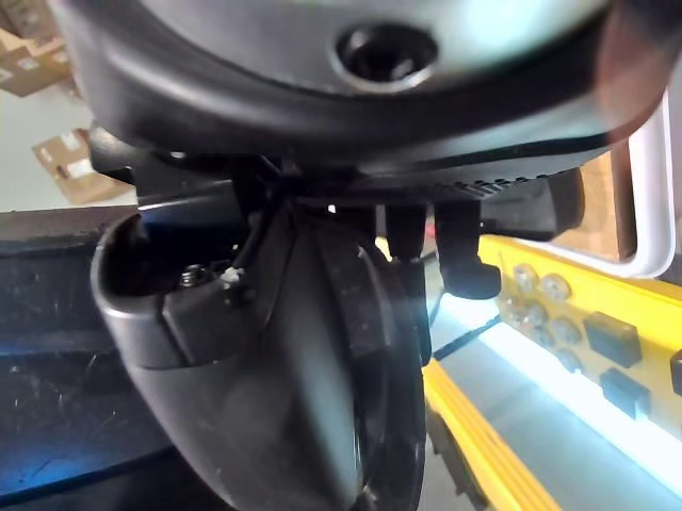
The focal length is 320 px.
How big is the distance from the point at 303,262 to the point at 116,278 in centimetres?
3.9

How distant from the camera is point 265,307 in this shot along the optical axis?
0.065 meters

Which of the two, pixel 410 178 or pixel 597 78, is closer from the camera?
pixel 597 78

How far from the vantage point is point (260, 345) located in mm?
65

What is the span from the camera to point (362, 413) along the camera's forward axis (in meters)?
0.099

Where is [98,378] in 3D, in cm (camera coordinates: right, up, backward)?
(-8.6, -4.1, -11.1)

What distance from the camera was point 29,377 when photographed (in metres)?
0.107

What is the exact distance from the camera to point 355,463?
0.306 ft

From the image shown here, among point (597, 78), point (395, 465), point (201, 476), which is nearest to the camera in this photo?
point (597, 78)

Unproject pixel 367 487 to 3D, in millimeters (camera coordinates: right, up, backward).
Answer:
(6, -73, -105)

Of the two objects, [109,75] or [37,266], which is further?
[37,266]

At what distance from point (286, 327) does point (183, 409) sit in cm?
2.6

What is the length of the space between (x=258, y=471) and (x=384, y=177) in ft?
0.242

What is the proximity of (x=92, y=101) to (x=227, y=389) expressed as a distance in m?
0.060

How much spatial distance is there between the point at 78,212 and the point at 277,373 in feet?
0.274

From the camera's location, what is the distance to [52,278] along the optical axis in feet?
0.296

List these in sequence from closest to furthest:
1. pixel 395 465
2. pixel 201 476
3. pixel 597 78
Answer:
pixel 597 78
pixel 201 476
pixel 395 465

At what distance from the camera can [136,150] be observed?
6.8 cm

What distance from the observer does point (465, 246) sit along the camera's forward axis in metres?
0.154

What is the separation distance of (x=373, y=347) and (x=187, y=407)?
0.173ft

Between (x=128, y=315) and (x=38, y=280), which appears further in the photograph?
(x=38, y=280)

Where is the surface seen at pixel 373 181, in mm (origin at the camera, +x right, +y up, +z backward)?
(6, 20, -79)

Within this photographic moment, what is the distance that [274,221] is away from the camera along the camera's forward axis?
7.4 centimetres
